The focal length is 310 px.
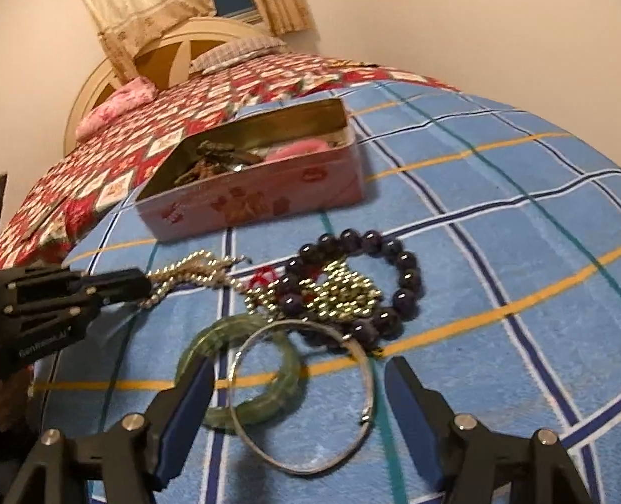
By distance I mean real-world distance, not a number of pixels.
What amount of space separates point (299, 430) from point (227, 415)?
0.110 feet

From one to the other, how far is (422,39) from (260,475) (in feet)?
6.68

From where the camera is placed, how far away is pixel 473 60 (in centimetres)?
114.7

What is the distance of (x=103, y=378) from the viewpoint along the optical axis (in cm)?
15.2

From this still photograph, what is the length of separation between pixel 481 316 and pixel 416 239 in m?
0.07

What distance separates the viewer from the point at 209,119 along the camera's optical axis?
545 mm

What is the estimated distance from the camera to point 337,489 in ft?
0.29

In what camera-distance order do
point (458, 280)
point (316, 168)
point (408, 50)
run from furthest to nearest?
point (408, 50)
point (316, 168)
point (458, 280)

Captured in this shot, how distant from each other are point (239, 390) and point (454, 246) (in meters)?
0.15

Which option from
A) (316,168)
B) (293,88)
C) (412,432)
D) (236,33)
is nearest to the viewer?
(412,432)

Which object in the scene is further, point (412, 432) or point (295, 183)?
point (295, 183)

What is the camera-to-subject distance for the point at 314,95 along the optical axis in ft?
1.46

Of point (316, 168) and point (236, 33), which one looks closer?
point (316, 168)

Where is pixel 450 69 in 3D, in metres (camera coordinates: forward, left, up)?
(1.351, -0.782, 1.031)

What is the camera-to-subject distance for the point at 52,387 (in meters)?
0.15

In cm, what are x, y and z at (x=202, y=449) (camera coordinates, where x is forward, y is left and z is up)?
(11.3, 5.0, -9.1)

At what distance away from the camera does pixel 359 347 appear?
0.453 ft

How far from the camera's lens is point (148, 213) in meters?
0.24

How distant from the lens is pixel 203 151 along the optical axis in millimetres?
311

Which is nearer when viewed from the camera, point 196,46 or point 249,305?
point 249,305

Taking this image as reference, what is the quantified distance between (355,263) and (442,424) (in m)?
0.12

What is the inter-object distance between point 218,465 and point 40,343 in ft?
0.37

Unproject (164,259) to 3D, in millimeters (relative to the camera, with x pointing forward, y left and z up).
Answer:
(241, 125, -4)
